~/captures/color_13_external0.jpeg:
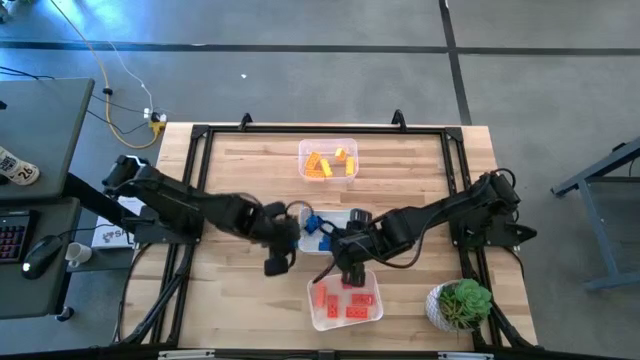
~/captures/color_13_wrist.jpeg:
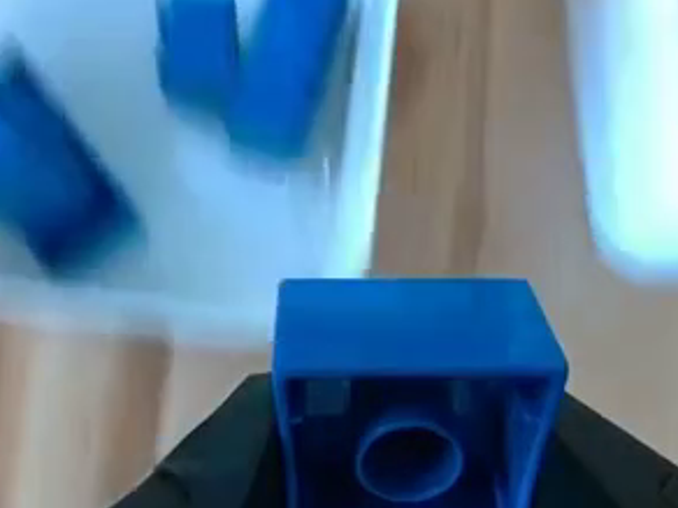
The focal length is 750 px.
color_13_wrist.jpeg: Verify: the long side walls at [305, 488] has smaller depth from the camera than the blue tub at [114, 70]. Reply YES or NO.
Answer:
YES
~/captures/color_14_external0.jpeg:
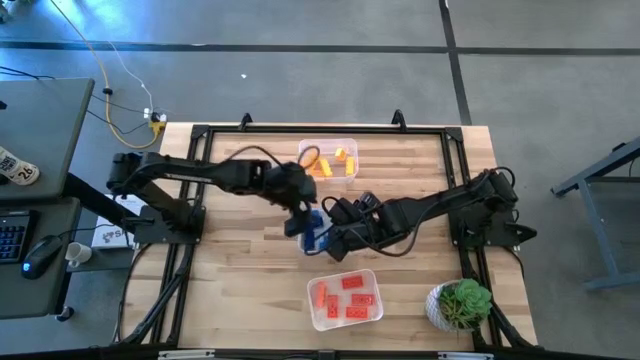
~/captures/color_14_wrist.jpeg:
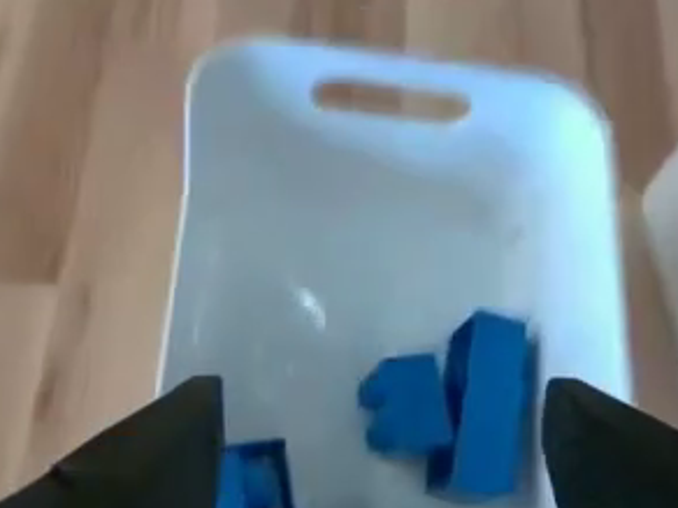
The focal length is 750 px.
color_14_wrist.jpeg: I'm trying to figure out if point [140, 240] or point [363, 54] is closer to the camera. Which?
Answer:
Closer: point [363, 54]
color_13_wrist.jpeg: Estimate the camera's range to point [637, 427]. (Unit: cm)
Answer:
The depth is 25.2cm.
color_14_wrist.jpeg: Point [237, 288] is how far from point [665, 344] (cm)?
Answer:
About 17.9cm apart.
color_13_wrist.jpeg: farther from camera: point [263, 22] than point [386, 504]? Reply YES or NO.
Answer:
YES
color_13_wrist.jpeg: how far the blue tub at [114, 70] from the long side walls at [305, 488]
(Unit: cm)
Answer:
19.8cm
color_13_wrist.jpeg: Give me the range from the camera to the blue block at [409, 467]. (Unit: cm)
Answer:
It's roughly 9.0cm from the lens.
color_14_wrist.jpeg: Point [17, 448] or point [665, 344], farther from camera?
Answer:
Looks like point [665, 344].
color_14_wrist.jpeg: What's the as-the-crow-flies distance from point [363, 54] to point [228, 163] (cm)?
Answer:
About 6.5cm apart.
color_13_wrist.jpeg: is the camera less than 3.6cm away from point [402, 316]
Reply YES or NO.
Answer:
NO
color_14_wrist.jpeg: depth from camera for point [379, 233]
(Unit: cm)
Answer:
It's roughly 31.2cm from the lens.
